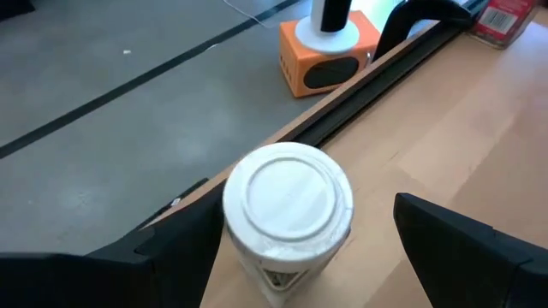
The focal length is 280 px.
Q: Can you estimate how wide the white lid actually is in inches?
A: 1.7
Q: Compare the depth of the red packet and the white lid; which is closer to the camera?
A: white lid
